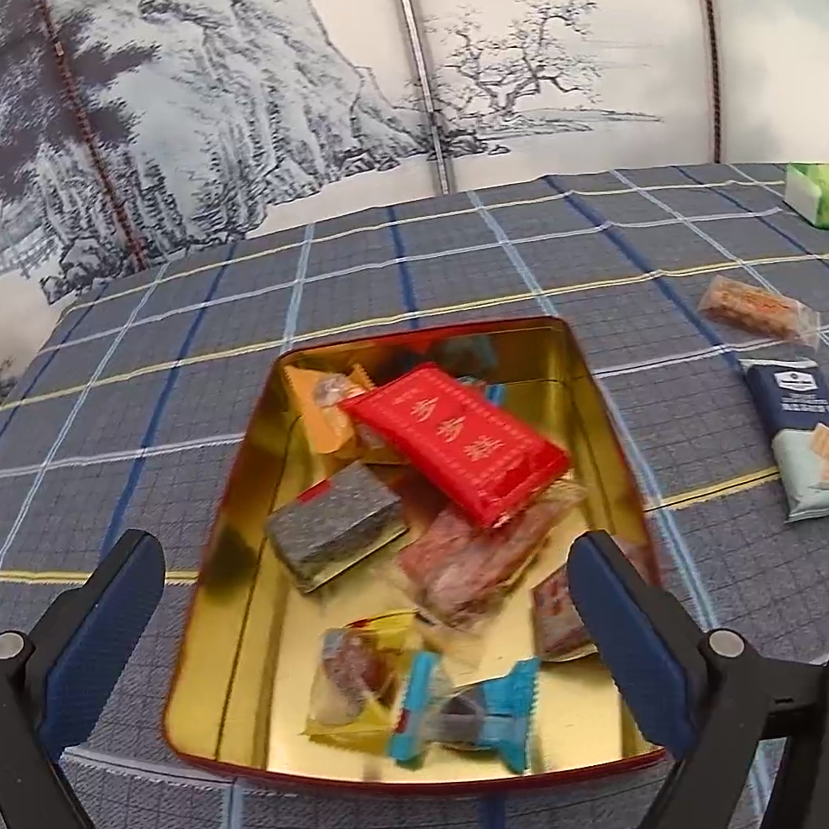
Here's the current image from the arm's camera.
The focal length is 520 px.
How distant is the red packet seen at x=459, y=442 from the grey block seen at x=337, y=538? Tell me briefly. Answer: I get 2.8 inches.
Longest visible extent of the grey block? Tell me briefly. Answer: It's about 2.3 inches long.
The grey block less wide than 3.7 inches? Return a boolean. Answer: True
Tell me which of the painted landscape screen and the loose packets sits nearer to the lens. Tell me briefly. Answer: The loose packets are nearer.
